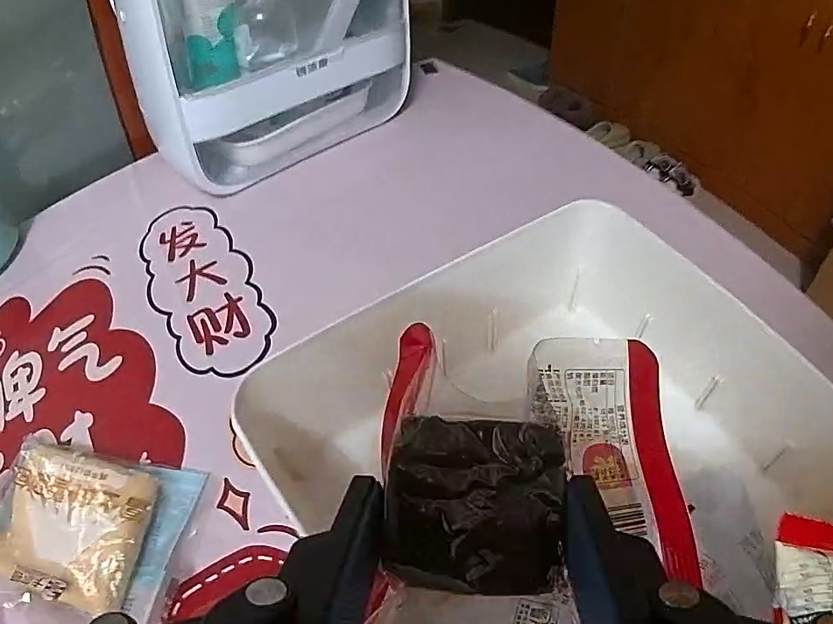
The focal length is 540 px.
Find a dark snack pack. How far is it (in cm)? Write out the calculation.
Pixel: (477, 501)
Endpoints: (470, 592), (480, 420)
Span in pixels = sqrt((480 - 470)^2 + (592 - 420)^2) = 172 px
Real span: about 3.8 cm
Depth = focal length * real span / span in pixels = 540 * 3.8 / 172 = 11.9 cm
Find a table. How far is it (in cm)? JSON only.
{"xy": [469, 156], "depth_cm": 50.7}
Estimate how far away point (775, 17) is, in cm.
119.8
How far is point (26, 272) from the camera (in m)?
0.40
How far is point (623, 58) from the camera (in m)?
1.75
